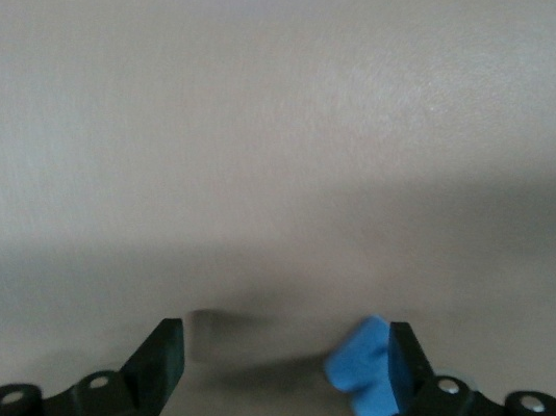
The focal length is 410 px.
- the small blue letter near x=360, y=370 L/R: right
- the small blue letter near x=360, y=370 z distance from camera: 15.5 centimetres
